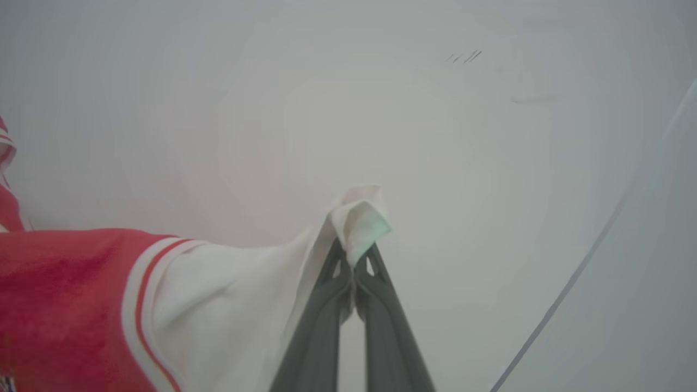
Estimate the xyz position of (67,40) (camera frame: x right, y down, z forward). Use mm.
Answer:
(-460, -256, 411)

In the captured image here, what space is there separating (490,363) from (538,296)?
0.384 feet

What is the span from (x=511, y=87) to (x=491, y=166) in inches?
4.63

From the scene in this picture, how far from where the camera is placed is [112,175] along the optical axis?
1.416 feet

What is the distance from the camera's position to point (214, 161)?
427mm

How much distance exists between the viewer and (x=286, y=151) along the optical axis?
41.3 centimetres

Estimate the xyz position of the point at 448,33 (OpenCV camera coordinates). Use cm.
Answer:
(15.1, -24.1, 39.2)

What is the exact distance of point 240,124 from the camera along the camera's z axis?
0.42 meters

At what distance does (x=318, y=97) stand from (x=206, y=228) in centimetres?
26.5

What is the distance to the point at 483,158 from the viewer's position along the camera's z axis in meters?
0.39

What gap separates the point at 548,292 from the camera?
36.4 cm

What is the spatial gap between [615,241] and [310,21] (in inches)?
21.44

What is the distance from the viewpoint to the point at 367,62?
404mm

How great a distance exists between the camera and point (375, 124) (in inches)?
15.83

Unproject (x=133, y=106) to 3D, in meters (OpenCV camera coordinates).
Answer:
(-0.343, -0.143, 0.421)

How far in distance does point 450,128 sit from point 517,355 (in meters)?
0.34

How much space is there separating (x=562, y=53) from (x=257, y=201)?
49.2cm

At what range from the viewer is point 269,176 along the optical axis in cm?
41.8
